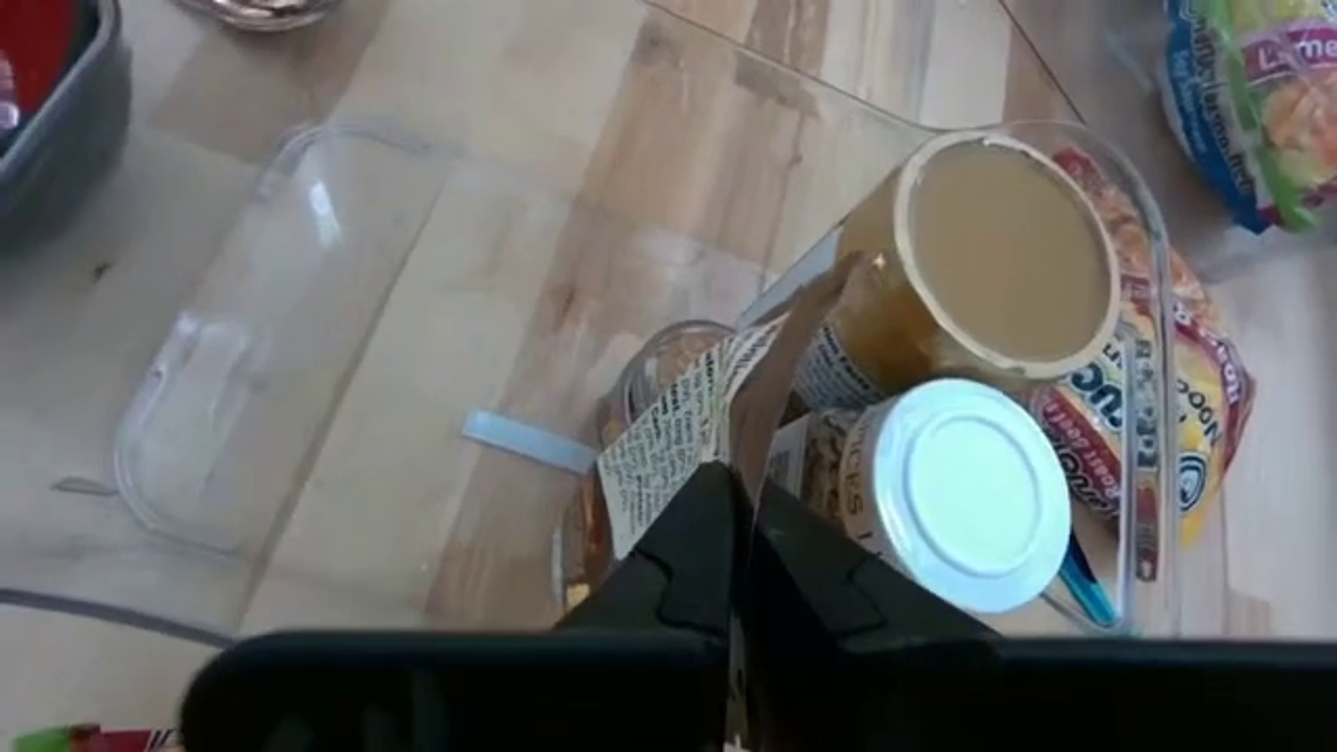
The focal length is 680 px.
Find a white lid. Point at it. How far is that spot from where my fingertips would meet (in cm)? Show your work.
Where the fingertips would meet: at (735, 493), depth ~ 10.9 cm
White lid: at (966, 483), depth ~ 12.9 cm
Ahead = object depth - fingertip depth = 12.9 - 10.9 = 2.0 cm
Right of the fingertips ~ 4.6 cm
Down from the fingertips ~ 0.2 cm
Distance = sqrt(ahead**2 + right**2 + down**2) = sqrt(2.0**2 + 4.6**2 + 0.2**2) = 5.0 cm
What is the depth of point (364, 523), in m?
0.198
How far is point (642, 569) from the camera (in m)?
0.069
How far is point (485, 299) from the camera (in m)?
0.228
